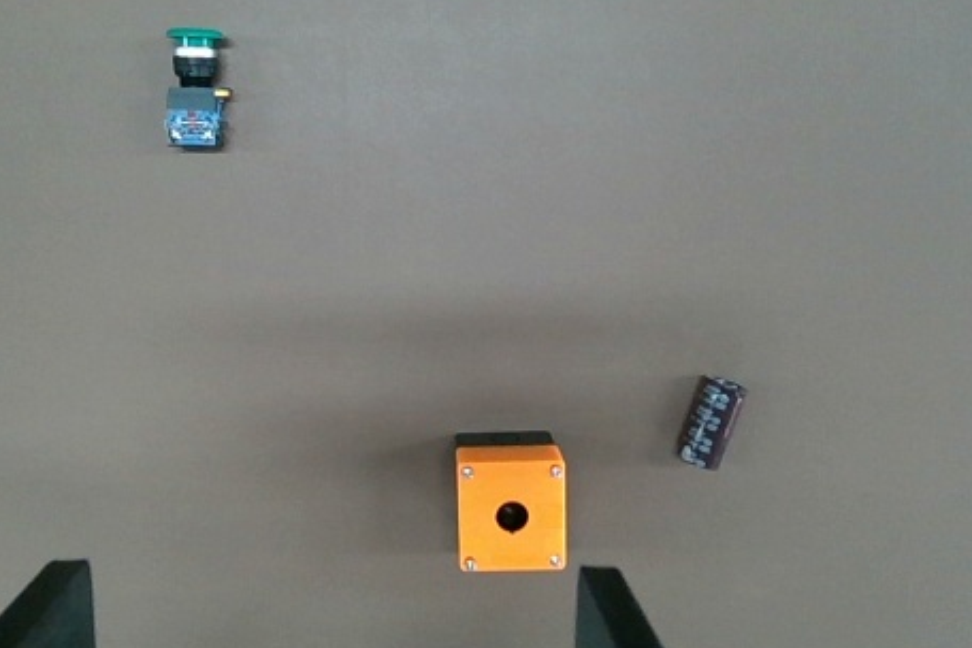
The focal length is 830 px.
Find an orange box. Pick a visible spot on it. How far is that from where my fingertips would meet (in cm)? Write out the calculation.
Where the fingertips would meet: pixel (343, 587), depth: about 16.4 cm
Orange box: pixel (512, 474), depth: about 55.2 cm
Forward = object depth - fingertip depth = 55.2 - 16.4 = 38.8 cm
Right of the fingertips: about 8.8 cm
Down from the fingertips: about 6.6 cm
Distance = sqrt(forward^2 + right^2 + down^2) = sqrt(38.8^2 + 8.8^2 + 6.6^2) = 40.3 cm
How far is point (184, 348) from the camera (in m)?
0.610
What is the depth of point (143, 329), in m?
0.609
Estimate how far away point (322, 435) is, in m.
0.617
